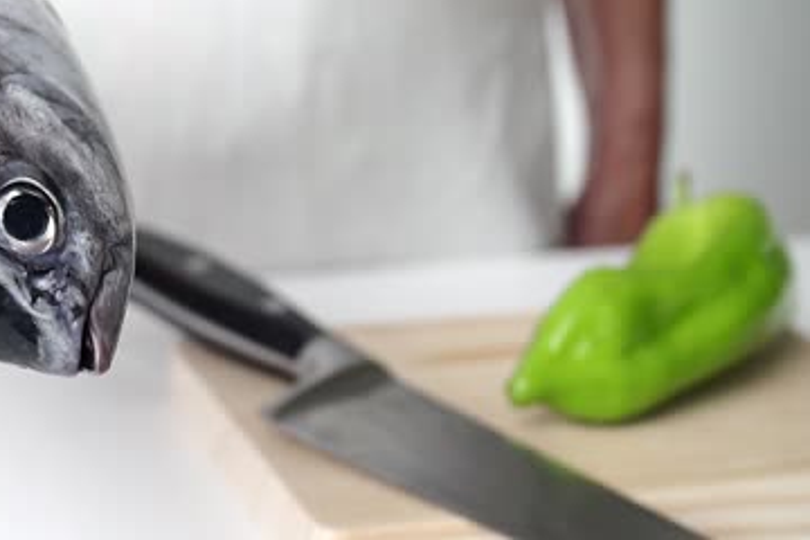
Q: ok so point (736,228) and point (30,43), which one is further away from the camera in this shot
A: Point (736,228)
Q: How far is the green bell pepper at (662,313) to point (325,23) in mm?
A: 265 mm
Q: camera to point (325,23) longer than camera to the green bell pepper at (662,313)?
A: Yep
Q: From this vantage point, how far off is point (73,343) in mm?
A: 591 mm
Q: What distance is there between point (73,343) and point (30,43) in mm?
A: 79 mm
